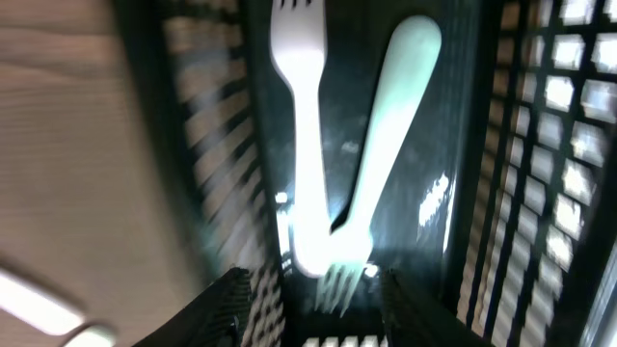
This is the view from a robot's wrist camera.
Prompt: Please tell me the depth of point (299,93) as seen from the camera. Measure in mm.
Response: Point (299,93) sits 147 millimeters from the camera.

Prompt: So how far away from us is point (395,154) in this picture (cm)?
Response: Looking through the camera, point (395,154) is about 15.9 centimeters away.

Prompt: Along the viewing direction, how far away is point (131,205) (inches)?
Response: From where the picture was taken, point (131,205) is about 7.1 inches away.

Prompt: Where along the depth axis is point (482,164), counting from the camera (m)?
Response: The camera is separated from point (482,164) by 0.153 meters.

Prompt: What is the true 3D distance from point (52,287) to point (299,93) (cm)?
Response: The vector from point (52,287) to point (299,93) has a length of 21.1 centimeters.

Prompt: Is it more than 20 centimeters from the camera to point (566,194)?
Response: no

